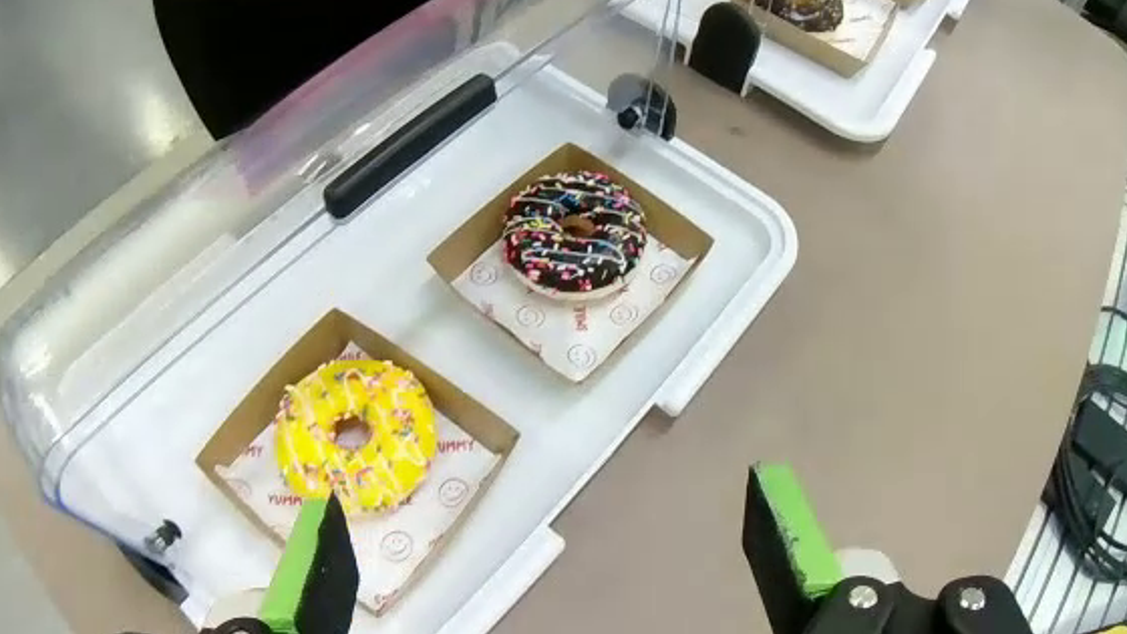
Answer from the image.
Set the gripper width for the sprinkled donut @ (574, 238): how wide is it? A rough figure will do. About 9 cm, judging by the image.
How far does the camera sit from the sprinkled donut @ (574, 238)? A rough figure will do. Estimated at 46 cm.
Depth estimate for the yellow donut @ (373, 476), please. A rough figure will do. 38 cm, roughly.
